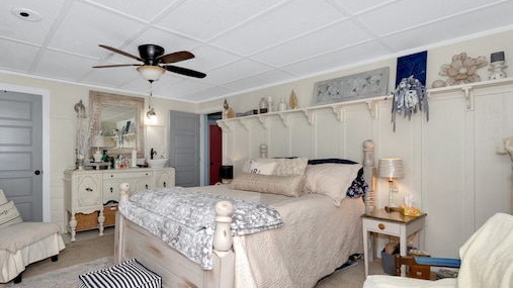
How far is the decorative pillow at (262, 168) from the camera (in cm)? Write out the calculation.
Edges: (249, 164), (275, 167)
Real size ≈ 33.3 cm
Size in pixels = √((275 − 249)² + (167 − 164)²) = 26 px
Focal length ≈ 280 px
Depth = focal length × real size / size in pixels = 280 × 33.3 / 26 = 358.6 cm
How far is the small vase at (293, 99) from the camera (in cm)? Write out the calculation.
Edges: (293, 89), (293, 109)
Real size ≈ 28.9 cm
Size in pixels = 109 − 89 = 20 px
Depth = focal length × real size / size in pixels = 280 × 28.9 / 20 = 404.6 cm
